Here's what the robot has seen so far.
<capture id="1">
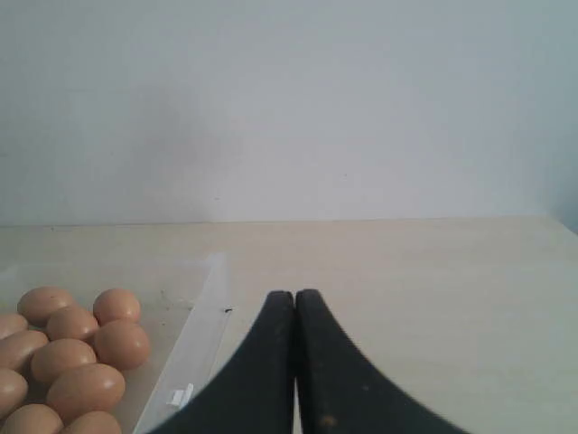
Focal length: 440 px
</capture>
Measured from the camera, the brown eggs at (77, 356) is 387 mm away.
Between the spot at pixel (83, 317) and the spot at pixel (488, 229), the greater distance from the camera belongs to the spot at pixel (488, 229).
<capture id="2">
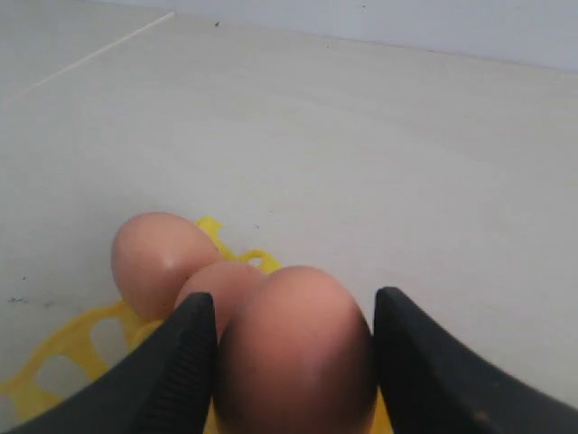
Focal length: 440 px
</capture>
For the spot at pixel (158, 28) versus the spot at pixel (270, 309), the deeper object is the spot at pixel (158, 28).
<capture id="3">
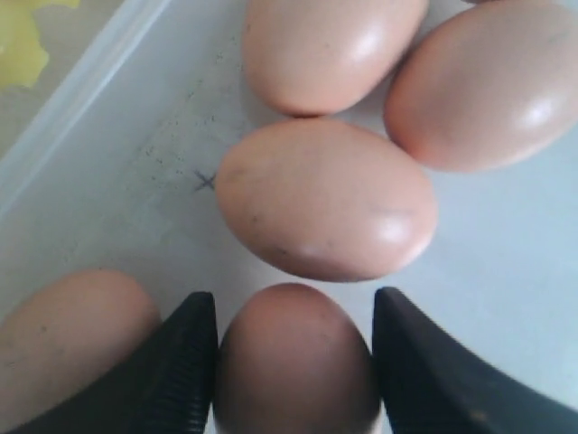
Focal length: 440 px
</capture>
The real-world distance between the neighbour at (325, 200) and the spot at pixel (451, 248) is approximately 70 mm.
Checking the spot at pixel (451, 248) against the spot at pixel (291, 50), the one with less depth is the spot at pixel (291, 50).
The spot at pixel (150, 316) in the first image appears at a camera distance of 490 mm.
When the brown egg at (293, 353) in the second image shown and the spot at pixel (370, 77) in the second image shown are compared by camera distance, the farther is the spot at pixel (370, 77) in the second image shown.
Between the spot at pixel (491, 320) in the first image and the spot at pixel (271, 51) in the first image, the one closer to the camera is the spot at pixel (491, 320) in the first image.
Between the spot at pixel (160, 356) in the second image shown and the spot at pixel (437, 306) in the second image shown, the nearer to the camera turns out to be the spot at pixel (160, 356) in the second image shown.
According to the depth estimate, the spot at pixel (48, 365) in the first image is 377 mm from the camera.
